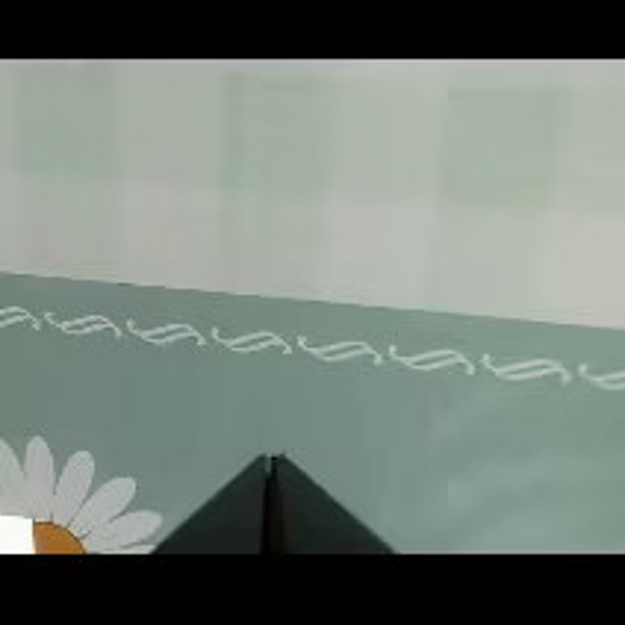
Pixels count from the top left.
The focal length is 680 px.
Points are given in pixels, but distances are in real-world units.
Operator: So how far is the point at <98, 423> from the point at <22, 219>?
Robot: They're about 9.4 cm apart.
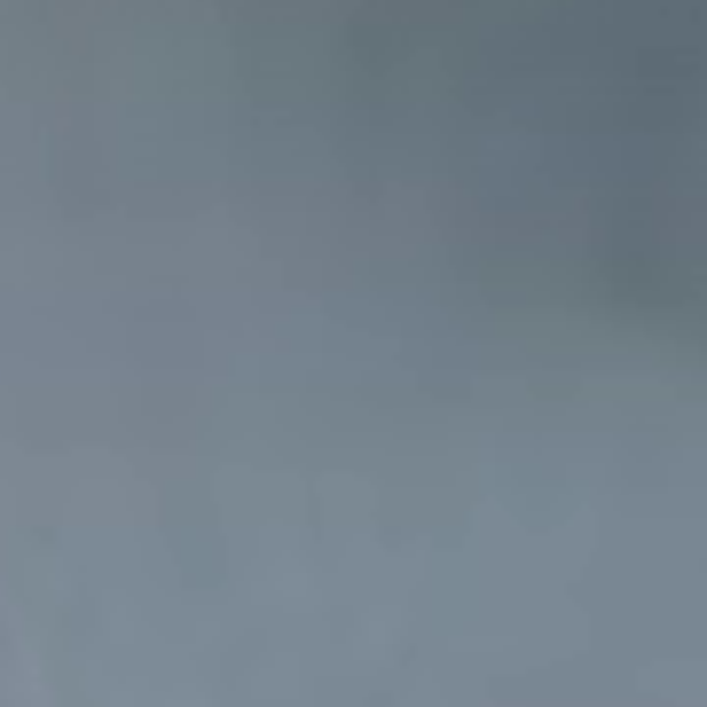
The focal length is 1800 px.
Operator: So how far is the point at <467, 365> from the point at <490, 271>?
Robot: They're about 1.3 cm apart.
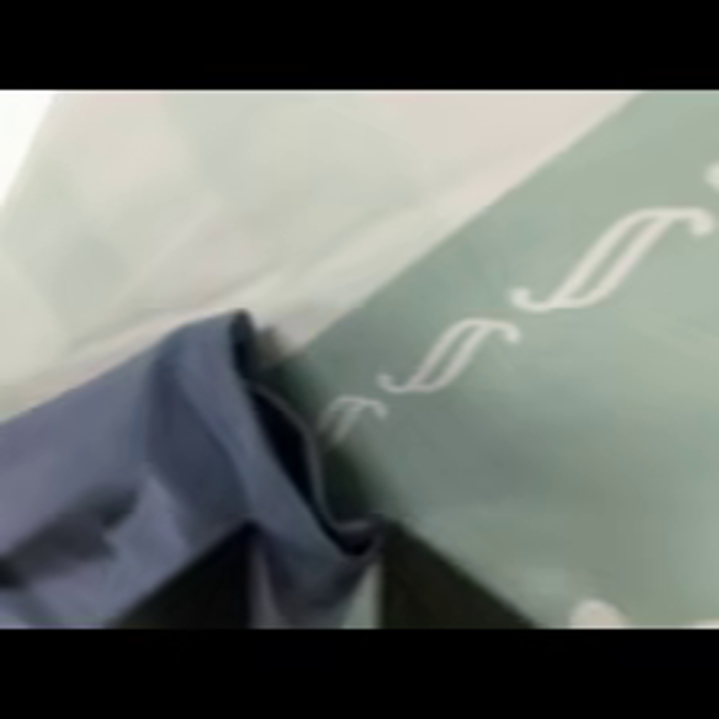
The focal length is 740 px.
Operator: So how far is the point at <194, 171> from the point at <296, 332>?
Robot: They're about 4.5 cm apart.
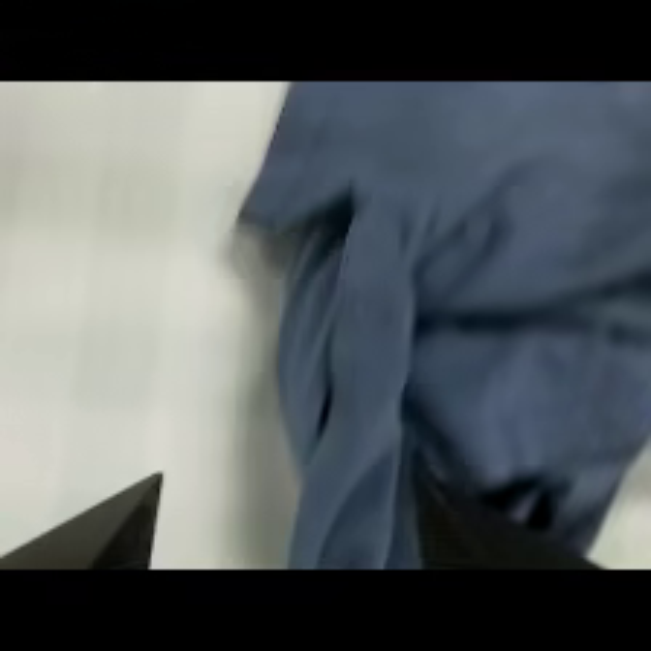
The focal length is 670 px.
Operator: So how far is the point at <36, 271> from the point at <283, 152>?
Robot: They're about 13.9 cm apart.
